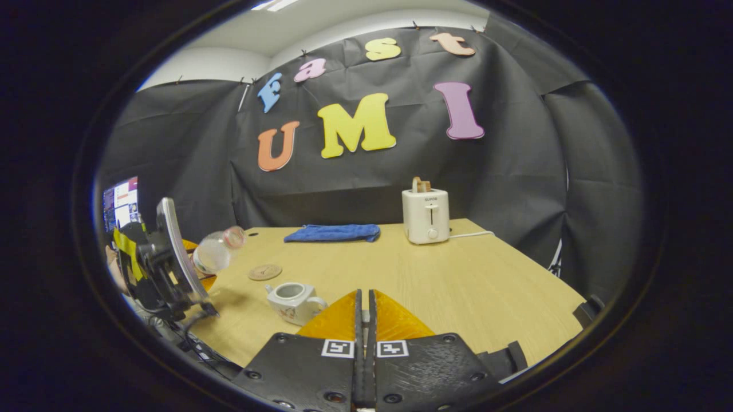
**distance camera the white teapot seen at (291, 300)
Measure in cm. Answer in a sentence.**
From where the picture was taken, the white teapot seen at (291, 300) is about 18.4 cm away.

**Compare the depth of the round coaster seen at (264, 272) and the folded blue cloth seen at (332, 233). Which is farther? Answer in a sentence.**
Measured from the camera, the farther of the round coaster seen at (264, 272) and the folded blue cloth seen at (332, 233) is the folded blue cloth.

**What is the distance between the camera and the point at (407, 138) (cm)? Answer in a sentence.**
The z-distance from the camera to the point at (407, 138) is 66.5 cm.

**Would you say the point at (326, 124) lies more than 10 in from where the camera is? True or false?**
true

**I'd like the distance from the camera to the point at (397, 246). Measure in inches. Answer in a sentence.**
The camera sees the point at (397, 246) at a depth of 20.3 in.

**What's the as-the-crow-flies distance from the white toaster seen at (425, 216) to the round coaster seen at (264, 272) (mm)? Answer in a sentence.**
A string stretched from the white toaster seen at (425, 216) to the round coaster seen at (264, 272) would measure 453 mm.

